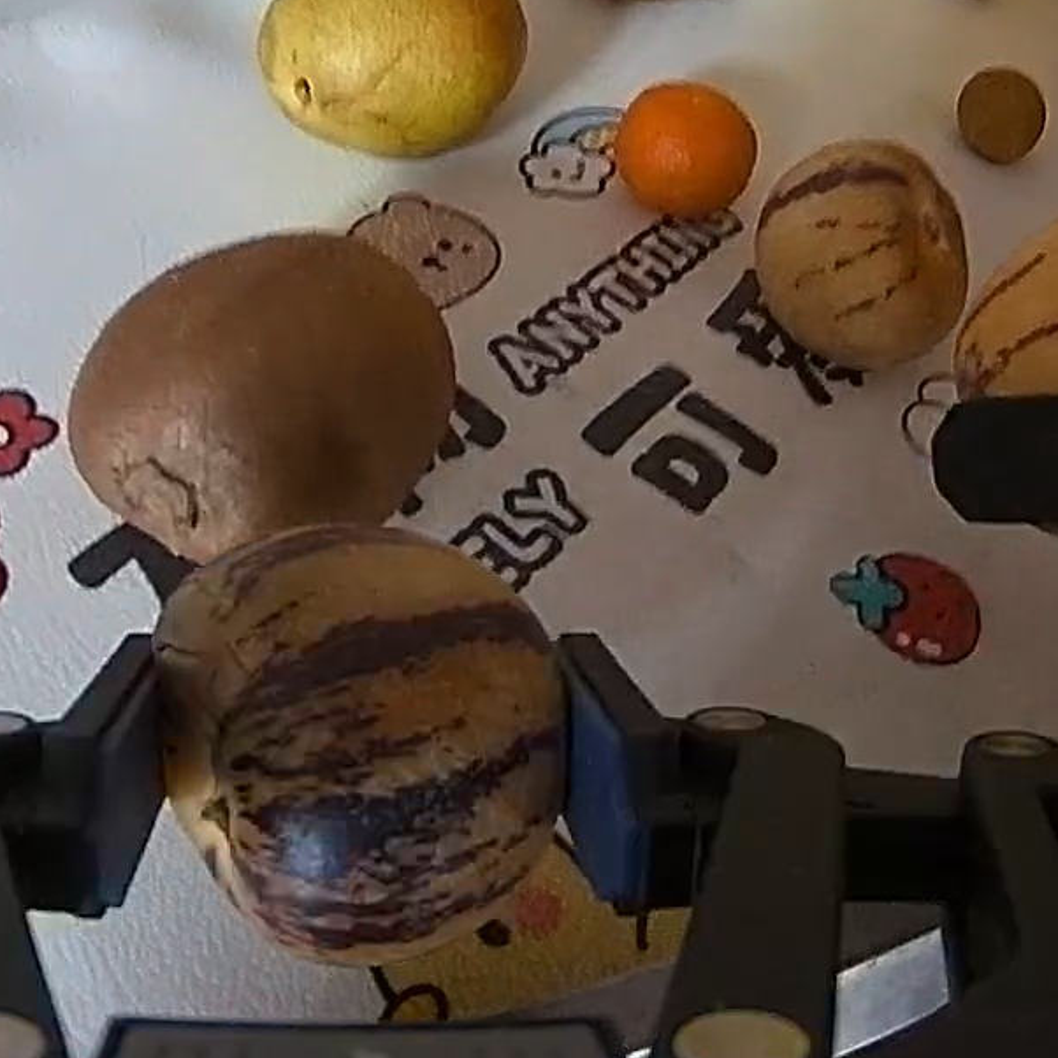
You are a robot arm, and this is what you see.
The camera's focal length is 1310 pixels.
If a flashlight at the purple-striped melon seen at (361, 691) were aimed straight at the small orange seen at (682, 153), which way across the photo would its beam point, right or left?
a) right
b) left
a
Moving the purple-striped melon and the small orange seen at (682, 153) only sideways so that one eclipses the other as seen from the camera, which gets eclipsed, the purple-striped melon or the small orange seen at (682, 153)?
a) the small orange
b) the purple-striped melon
a
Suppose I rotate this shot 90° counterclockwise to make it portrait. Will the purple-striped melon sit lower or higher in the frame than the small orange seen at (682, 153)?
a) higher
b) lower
b
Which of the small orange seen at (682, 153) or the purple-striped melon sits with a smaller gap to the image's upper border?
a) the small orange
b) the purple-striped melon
a
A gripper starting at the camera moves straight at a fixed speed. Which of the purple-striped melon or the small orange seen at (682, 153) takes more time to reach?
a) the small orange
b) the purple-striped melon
a
